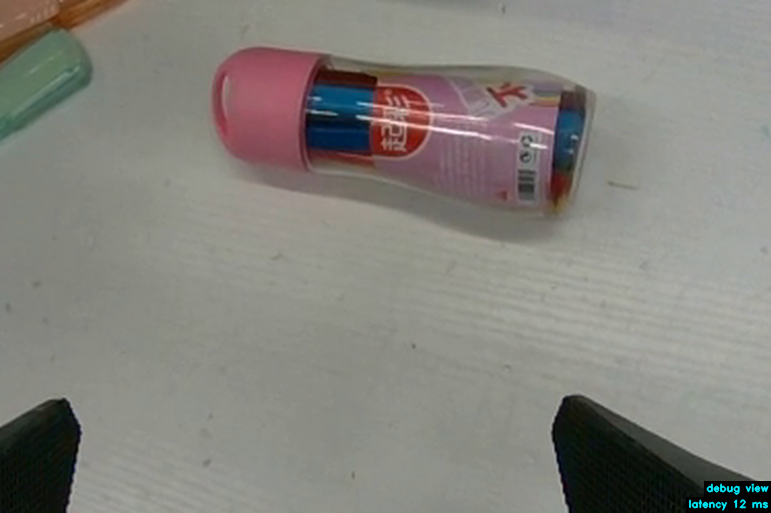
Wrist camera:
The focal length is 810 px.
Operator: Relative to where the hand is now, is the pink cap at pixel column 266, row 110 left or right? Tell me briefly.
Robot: Going by the photo, left.
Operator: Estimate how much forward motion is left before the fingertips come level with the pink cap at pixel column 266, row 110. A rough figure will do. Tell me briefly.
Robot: Still 151 mm.
